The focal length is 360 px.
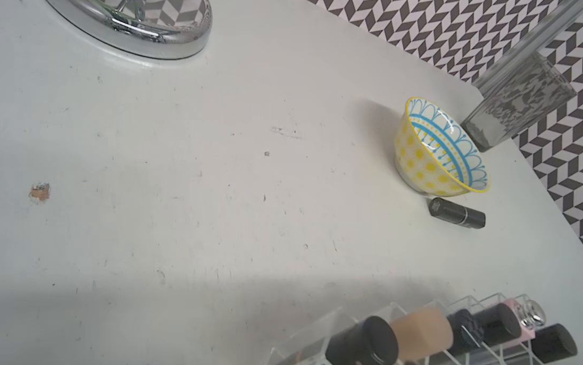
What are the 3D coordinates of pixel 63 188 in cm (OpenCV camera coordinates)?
(-13.1, 0.4, 19.5)

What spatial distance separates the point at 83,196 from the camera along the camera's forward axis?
0.653 ft

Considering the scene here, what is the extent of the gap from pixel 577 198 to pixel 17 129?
85.7 centimetres

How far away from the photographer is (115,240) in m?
0.20

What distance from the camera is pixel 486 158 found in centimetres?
62.5

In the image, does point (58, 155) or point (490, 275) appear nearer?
point (58, 155)

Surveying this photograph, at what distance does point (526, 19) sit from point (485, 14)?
103 mm

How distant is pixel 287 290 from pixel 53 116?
0.609 feet

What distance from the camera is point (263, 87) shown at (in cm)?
36.5

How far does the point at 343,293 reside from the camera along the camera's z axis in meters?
0.27

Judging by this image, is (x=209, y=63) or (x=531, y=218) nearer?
(x=209, y=63)

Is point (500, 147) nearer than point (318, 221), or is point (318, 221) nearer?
point (318, 221)

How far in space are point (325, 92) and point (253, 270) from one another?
25.5 centimetres

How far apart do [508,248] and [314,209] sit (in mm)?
304

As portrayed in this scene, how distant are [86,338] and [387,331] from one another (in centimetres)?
14.3

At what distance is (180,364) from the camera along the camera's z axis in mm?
182

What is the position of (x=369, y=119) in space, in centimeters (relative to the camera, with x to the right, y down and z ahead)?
(9.7, -7.5, 45.6)

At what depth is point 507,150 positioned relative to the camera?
2.307 ft

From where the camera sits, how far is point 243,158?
11.49 inches

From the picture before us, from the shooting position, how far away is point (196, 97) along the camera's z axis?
30.1 centimetres

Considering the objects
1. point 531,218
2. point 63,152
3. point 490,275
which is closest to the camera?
point 63,152

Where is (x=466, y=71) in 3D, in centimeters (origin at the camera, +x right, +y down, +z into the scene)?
(37.4, -22.6, 79.5)

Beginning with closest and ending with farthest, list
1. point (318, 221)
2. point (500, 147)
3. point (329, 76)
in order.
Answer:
1. point (318, 221)
2. point (329, 76)
3. point (500, 147)
